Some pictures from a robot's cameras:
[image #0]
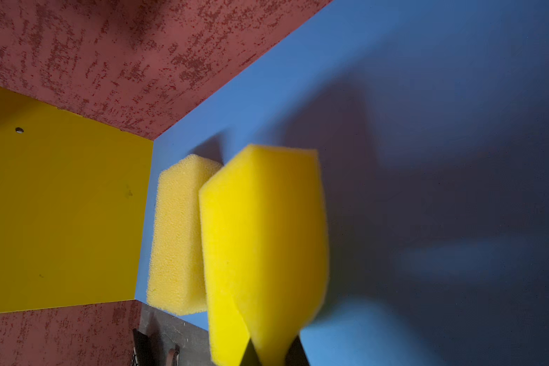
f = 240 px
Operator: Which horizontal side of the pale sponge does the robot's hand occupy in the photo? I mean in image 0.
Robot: right
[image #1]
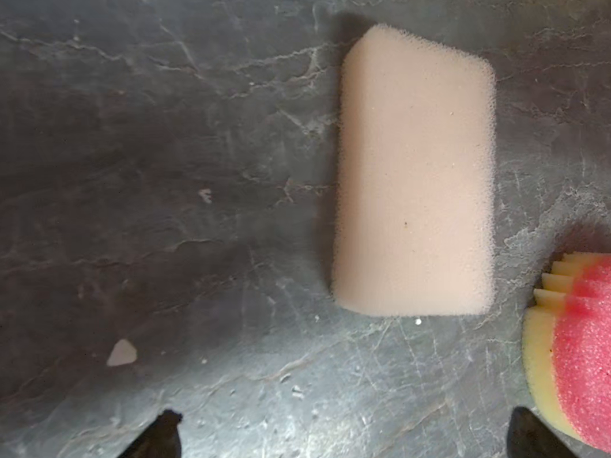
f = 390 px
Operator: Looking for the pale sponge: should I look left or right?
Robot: right
